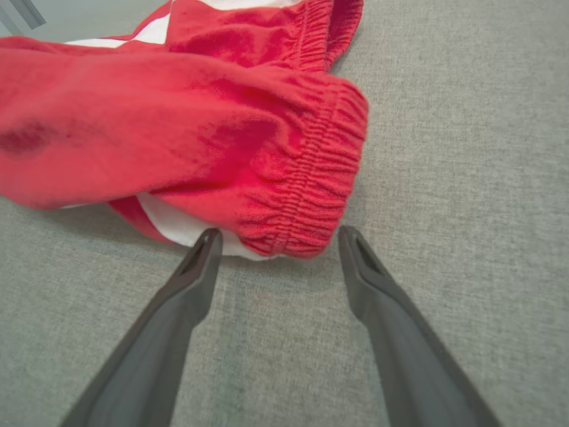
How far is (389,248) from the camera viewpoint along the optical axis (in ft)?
0.381

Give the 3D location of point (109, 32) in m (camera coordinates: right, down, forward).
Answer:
(-0.185, -0.192, 0.294)

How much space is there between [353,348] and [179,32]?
19.4 centimetres

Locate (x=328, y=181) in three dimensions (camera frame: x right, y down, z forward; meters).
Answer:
(0.013, -0.009, 0.088)

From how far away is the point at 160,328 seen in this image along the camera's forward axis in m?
0.067

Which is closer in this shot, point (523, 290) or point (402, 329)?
point (402, 329)

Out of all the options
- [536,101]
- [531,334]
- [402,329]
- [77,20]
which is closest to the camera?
[402,329]

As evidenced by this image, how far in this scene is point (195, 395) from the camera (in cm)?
10.8

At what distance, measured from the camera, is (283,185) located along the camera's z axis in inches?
3.53

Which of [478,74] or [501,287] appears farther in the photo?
[478,74]

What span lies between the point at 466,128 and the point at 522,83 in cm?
4.5

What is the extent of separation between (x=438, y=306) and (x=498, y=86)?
11.9 cm

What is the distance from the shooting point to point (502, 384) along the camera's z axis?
0.091 m

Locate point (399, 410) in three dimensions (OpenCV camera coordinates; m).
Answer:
(0.025, 0.042, 0.063)

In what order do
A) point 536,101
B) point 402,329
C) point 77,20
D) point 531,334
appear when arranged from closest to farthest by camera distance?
point 402,329 → point 531,334 → point 536,101 → point 77,20

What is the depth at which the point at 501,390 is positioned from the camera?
0.297 feet

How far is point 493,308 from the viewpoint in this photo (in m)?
0.101

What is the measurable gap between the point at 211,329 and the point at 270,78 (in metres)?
0.095

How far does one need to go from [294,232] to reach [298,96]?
0.041 m

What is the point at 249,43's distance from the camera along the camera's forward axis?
16.0 centimetres

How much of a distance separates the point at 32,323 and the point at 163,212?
0.323 feet

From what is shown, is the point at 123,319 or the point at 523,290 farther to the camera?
the point at 123,319

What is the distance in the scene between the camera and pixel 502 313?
0.327ft
